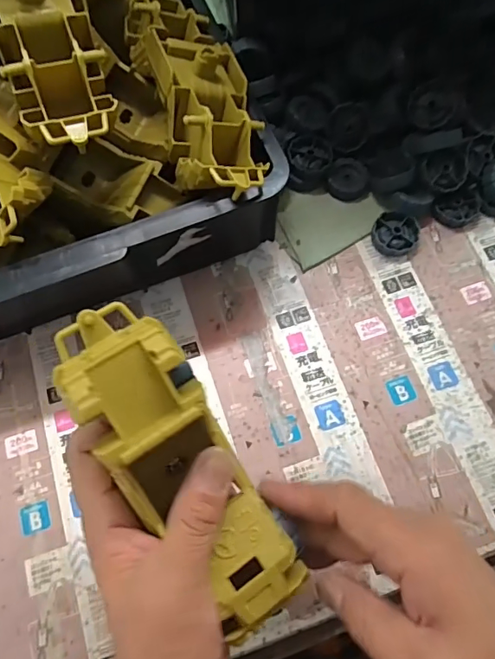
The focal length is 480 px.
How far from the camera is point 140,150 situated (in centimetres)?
35.5

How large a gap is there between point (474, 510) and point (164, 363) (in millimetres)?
268

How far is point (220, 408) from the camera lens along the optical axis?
1.222ft

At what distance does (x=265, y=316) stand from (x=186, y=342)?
0.068 meters

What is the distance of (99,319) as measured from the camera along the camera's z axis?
0.732ft

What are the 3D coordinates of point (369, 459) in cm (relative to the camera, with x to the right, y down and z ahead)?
(9.1, 9.7, 35.8)

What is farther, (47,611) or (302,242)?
(302,242)

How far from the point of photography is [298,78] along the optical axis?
0.431m

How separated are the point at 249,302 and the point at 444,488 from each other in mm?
205

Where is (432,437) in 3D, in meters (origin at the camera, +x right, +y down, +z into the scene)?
(0.139, 0.081, 0.364)

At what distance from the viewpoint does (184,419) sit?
20.7 centimetres

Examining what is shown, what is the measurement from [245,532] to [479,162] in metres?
0.364

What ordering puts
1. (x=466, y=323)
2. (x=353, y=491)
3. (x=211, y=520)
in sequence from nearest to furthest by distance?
(x=211, y=520), (x=353, y=491), (x=466, y=323)

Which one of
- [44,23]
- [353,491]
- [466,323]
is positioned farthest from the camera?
[466,323]

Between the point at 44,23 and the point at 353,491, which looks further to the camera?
the point at 44,23

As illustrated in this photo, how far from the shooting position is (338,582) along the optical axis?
0.243 meters

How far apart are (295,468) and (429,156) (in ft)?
0.918

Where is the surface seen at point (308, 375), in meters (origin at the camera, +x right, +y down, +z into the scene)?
(0.048, 0.037, 0.382)

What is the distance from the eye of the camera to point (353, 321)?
39.7cm

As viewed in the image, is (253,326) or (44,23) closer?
(44,23)

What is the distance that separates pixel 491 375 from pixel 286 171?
0.738ft

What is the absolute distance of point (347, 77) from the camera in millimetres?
425

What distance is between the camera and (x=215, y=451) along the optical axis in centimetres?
22.6
